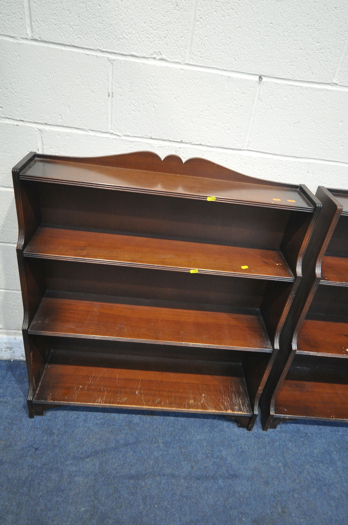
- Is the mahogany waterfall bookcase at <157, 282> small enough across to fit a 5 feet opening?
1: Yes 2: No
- 1: Yes
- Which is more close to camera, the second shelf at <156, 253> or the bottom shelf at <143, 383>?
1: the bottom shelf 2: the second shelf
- 2: the second shelf
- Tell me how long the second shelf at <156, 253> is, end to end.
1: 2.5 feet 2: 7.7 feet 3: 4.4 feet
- 1: 2.5 feet
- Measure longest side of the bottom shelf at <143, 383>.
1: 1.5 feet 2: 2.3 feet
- 2: 2.3 feet
